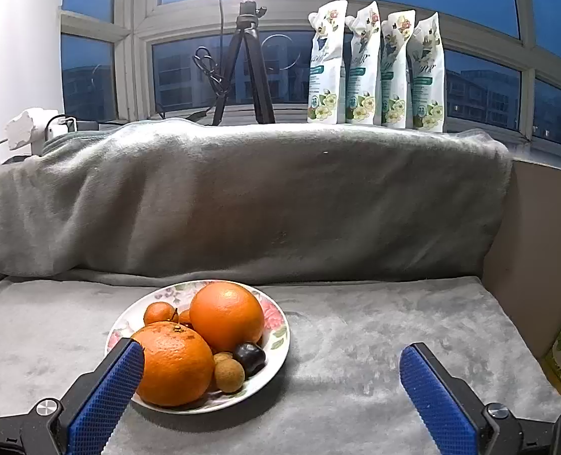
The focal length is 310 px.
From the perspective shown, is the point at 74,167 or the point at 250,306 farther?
the point at 74,167

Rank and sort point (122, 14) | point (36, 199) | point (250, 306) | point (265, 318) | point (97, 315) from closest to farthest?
point (250, 306) → point (265, 318) → point (97, 315) → point (36, 199) → point (122, 14)

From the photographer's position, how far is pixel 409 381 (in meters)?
0.097

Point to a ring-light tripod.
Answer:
(256, 72)

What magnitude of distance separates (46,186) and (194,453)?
14.86 inches

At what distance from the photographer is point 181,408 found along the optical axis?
19.0 cm

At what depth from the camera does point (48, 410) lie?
0.054 metres

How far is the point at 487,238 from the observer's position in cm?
35.9

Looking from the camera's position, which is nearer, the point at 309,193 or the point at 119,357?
the point at 119,357

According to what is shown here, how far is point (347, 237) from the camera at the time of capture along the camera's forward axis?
37.4 cm

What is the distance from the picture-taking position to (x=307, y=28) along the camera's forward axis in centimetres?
91.8

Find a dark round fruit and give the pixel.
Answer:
[250, 356]

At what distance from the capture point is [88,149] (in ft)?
1.119

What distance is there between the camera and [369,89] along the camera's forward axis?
0.460 meters

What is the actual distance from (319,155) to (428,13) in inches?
39.56

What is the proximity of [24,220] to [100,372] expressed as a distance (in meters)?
0.445

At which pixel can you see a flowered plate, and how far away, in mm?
(167, 293), 327 mm

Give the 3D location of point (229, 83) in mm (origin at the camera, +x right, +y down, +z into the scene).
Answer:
(-69, -204, 399)

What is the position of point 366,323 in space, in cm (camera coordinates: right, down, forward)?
(9.4, 10.2, 31.3)

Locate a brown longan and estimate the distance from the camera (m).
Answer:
(228, 375), 0.210 m

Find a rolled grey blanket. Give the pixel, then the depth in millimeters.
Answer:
[242,198], 350 millimeters

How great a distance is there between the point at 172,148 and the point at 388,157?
24.5 centimetres
